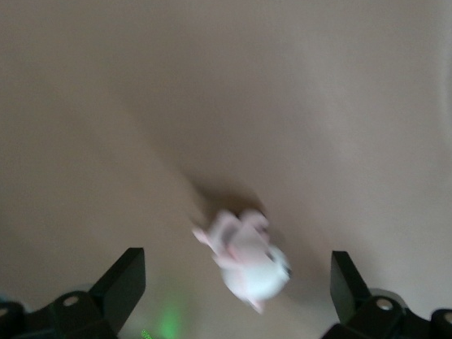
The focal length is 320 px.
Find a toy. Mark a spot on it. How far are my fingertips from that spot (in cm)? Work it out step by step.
Where the fingertips would meet: at (237, 269), depth ≈ 16.4 cm
Toy: at (256, 272), depth ≈ 55.1 cm
Forward = object depth − fingertip depth = 55.1 − 16.4 = 38.7 cm
Right of the fingertips ≈ 0.8 cm
Down from the fingertips ≈ 15.2 cm
Straight-line distance = √(forward² + right² + down²) = √(38.7² + 0.8² + 15.2²) = 41.6 cm
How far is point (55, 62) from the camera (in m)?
0.45
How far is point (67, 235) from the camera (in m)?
0.66
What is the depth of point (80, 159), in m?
0.55
